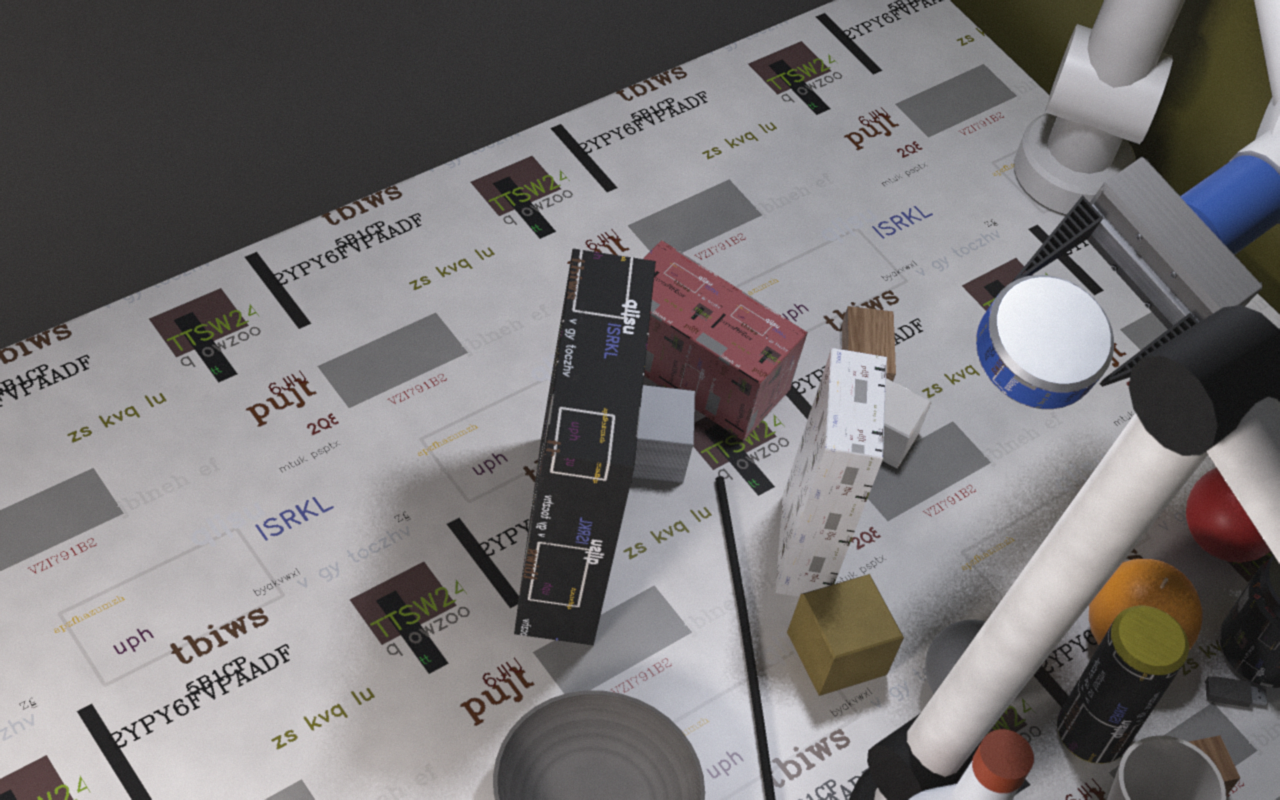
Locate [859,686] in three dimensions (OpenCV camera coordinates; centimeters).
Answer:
(15.6, 20.4, 152.4)

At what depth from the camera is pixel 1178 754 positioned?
4.735 ft

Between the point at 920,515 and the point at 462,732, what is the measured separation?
39.6cm

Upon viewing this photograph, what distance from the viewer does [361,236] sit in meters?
1.72

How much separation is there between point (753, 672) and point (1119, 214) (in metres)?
0.41

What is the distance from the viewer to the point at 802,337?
1.62m

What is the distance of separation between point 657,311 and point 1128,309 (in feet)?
1.40

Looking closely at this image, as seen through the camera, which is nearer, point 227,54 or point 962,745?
point 962,745

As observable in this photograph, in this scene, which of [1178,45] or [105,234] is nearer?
[105,234]

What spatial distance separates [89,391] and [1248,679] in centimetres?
87.9

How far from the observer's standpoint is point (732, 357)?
159.5 centimetres

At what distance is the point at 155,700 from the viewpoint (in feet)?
4.74

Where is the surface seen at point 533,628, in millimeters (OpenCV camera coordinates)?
(-75, 160, 1503)

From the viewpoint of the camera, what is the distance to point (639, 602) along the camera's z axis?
1542 mm

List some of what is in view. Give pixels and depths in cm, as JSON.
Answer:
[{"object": "block", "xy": [664, 434], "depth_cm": 157.3}, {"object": "cube", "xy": [844, 634], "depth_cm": 148.4}]

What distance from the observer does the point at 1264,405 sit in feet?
3.27

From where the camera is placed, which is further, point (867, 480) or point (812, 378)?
point (812, 378)

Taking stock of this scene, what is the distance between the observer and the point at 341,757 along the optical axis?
4.713ft
